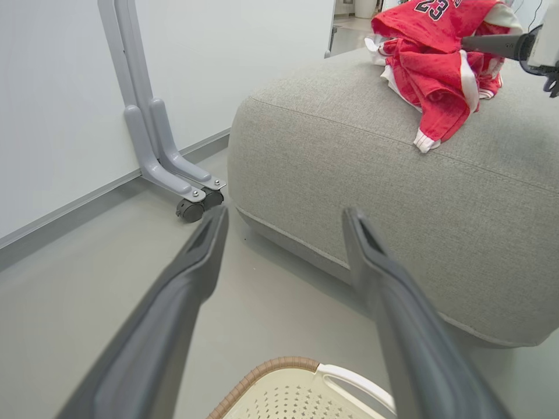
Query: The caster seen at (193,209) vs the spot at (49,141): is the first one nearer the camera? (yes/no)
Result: no
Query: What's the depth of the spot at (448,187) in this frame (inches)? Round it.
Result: Approximately 13in.
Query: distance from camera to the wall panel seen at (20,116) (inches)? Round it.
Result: Its depth is about 19in.
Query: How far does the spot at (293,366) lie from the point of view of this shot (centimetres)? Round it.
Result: 32cm from the camera.
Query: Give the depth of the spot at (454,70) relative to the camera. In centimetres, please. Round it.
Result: About 32cm from the camera.
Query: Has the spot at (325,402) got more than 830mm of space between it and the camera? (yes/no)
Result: no
